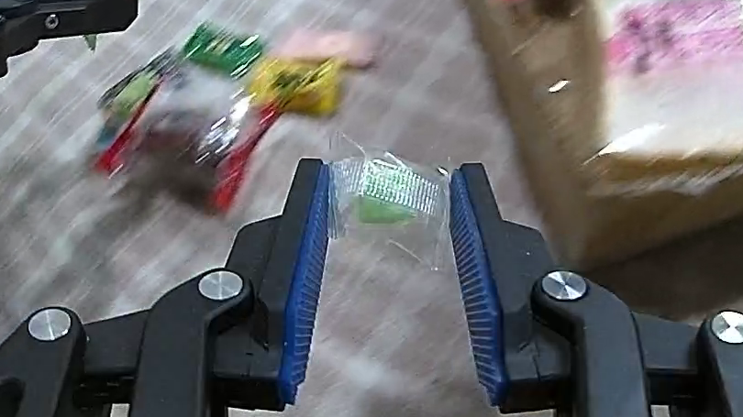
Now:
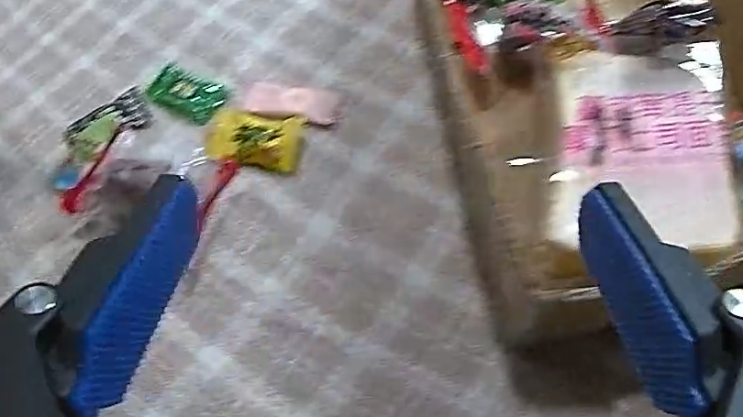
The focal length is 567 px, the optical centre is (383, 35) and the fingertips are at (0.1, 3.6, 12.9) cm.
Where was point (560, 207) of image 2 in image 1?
[608, 119]
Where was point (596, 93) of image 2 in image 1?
[634, 5]
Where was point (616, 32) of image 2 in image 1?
out of view
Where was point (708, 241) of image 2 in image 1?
out of view
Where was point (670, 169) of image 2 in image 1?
[714, 73]
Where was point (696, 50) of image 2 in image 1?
out of view
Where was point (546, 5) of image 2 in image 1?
out of view
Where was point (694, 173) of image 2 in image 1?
[738, 75]
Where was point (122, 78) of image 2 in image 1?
[156, 43]
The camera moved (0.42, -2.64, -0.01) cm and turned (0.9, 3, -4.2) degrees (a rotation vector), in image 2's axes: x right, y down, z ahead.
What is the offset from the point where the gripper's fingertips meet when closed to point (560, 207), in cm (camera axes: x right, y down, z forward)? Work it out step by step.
Match in image 1: (608, 119)
Lens distortion: too large to triangulate
Depth: about 19.7 cm
Right of the camera: about 6.6 cm
Down from the camera: about 6.4 cm
Offset = (right, down, depth) - fingertips = (6.6, 6.4, 19.7) - (0.1, 3.6, 12.9) = (6.5, 2.8, 6.8) cm
Would the fingertips close on that exact spot? no
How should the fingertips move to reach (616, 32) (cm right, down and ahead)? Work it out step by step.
Match in image 1: out of view, so can't triangulate
Depth: about 27.8 cm
Right of the camera: about 12.2 cm
Down from the camera: about -0.1 cm
Offset = (right, down, depth) - fingertips = (12.2, -0.1, 27.8) - (0.1, 3.6, 12.9) = (12.1, -3.7, 14.9) cm
Would the fingertips close on that exact spot? no
